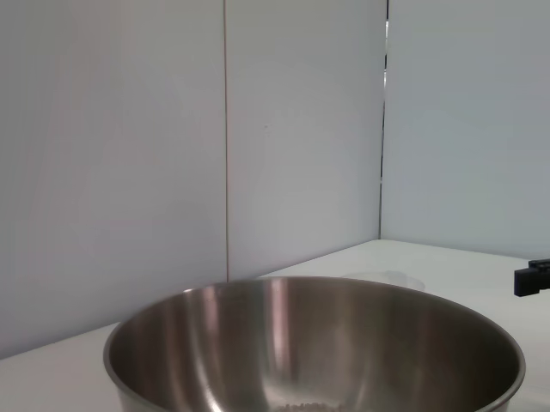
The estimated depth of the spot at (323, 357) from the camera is 367 millimeters.
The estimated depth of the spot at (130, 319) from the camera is 286 millimeters.
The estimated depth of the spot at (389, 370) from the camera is 345 millimeters.
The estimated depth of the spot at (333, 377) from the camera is 363 millimeters.
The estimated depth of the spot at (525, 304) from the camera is 603 millimeters.
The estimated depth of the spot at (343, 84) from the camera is 828 millimeters.
